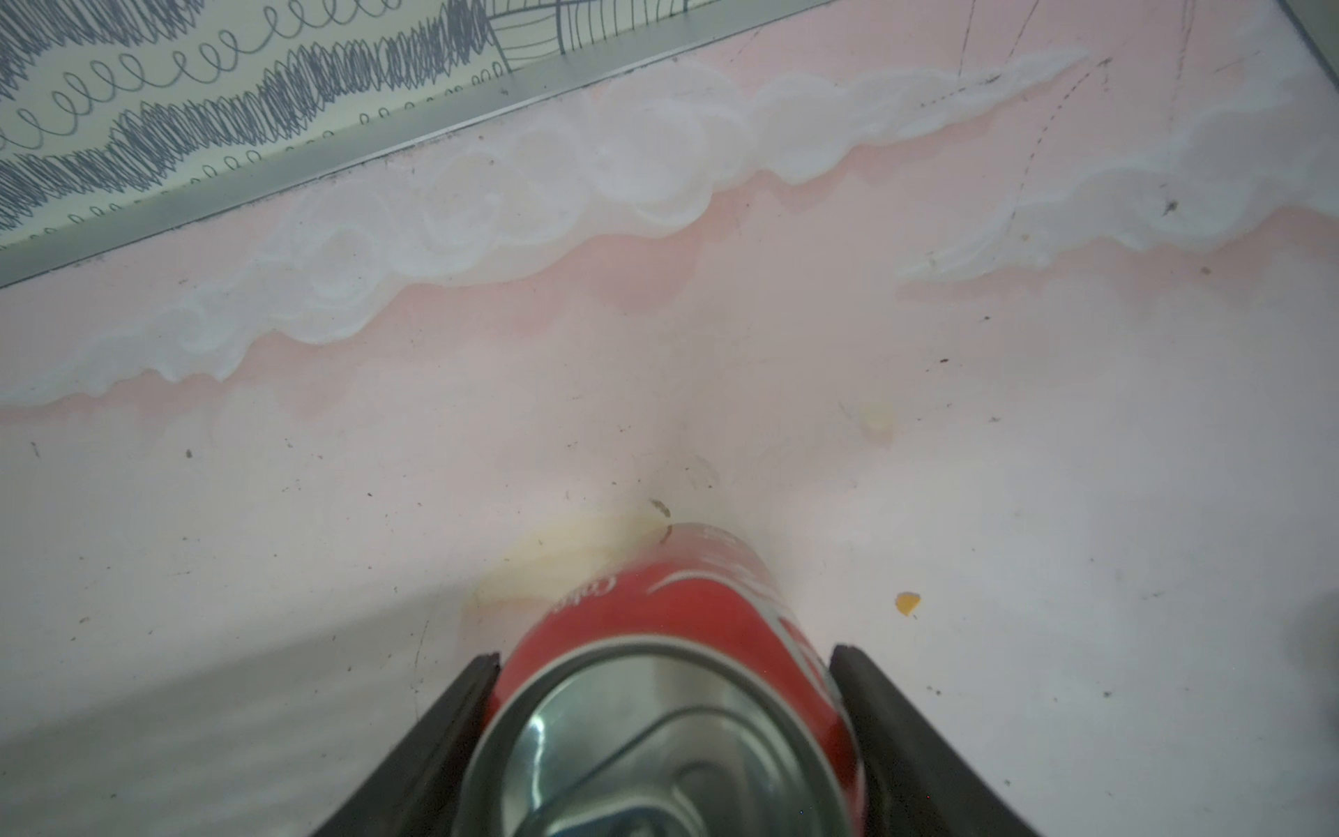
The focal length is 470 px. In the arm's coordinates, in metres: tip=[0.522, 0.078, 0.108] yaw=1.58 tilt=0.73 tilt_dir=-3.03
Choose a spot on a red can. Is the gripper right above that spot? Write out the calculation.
Red can: at (667, 719)
Where the gripper would land: (666, 677)
Gap right in the image: about 0.003 m
Gap up in the image: about 0.002 m
Image right, in the arm's axes = (cos(yaw), sin(yaw)) = (cos(1.58), sin(1.58)) = (-0.009, 1.000)
Image up, in the arm's axes = (-sin(yaw), cos(yaw)) = (-1.000, -0.009)
Move = gap right * image right + gap up * image up = 0.003 * (-0.009, 1.000) + 0.002 * (-1.000, -0.009) = (-0.002, 0.003) m
New position = tip + move = (0.522, 0.078) + (-0.002, 0.003) = (0.520, 0.081) m
Distance to move = sqrt((-0.002)^2 + 0.003^2) = 0.004 m
Lined up (within 0.02 m)? 0.004 < 0.02, so yes
